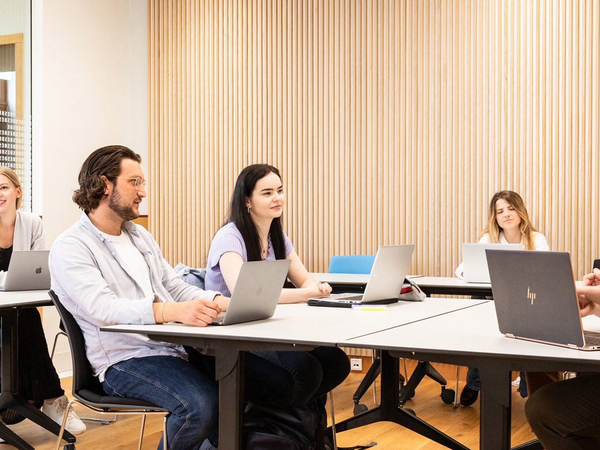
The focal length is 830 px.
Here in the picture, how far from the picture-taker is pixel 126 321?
102 inches

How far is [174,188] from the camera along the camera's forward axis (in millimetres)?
6956

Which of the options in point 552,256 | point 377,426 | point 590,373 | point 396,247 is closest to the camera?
point 552,256

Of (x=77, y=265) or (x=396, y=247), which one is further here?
(x=396, y=247)

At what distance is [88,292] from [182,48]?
14.8ft

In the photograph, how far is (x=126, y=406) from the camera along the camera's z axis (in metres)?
2.65

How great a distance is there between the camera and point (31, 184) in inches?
238

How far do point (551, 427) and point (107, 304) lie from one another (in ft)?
4.66

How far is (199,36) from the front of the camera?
6.80 metres

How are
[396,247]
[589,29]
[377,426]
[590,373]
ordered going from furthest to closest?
1. [589,29]
2. [377,426]
3. [396,247]
4. [590,373]

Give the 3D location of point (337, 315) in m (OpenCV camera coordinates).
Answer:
(0.13, 0.32, 2.93)

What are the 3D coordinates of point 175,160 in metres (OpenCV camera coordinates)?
(-1.05, -0.55, 6.92)

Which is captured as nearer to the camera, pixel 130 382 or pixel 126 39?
pixel 130 382

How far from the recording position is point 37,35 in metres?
5.98

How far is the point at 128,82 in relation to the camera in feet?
23.1

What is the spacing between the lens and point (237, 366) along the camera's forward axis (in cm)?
245

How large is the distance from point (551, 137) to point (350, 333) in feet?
12.7

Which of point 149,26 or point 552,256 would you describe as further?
point 149,26

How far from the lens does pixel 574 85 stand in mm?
5781

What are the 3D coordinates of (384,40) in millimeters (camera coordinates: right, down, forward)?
(628, -1384, 6276)

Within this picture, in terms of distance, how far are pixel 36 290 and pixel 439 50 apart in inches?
139

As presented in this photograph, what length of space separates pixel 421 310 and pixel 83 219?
1309 mm

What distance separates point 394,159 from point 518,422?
2430 mm
